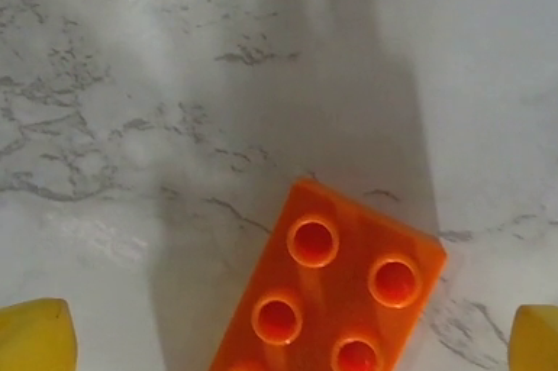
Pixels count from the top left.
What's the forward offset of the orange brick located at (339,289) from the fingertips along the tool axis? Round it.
1 cm

